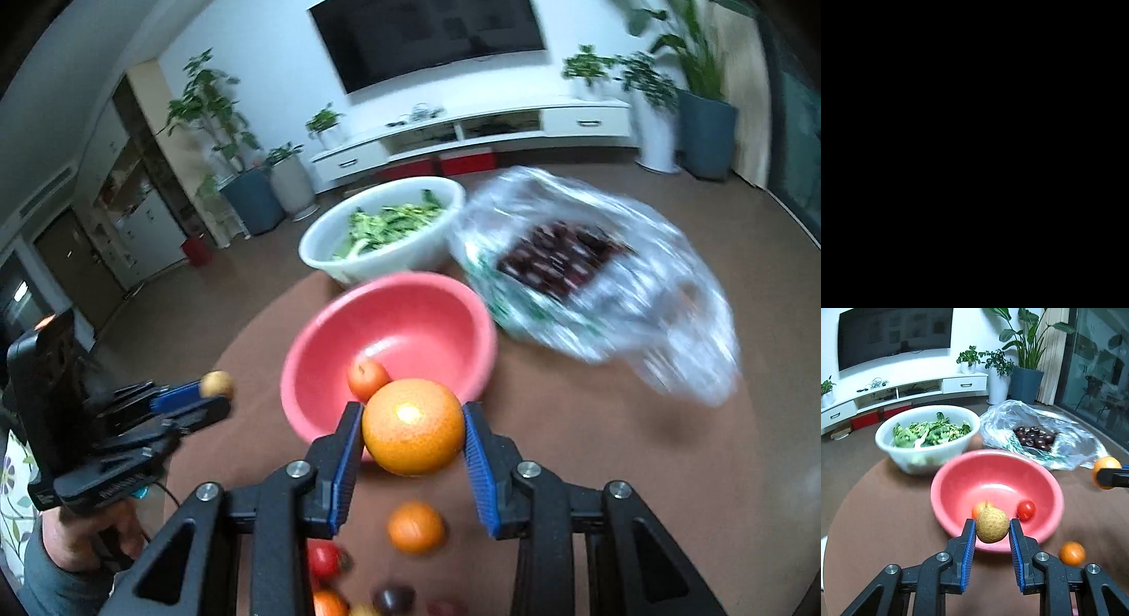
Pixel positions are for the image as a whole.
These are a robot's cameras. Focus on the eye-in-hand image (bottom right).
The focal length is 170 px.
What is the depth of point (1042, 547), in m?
0.239
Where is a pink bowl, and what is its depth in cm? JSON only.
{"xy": [969, 473], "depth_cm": 30.5}
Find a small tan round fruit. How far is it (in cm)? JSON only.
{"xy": [992, 528], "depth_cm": 11.2}
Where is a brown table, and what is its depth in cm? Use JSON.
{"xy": [887, 503], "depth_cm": 27.1}
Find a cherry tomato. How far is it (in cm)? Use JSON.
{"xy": [1026, 510], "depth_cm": 26.2}
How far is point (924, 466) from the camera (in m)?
0.300
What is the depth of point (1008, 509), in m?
0.287
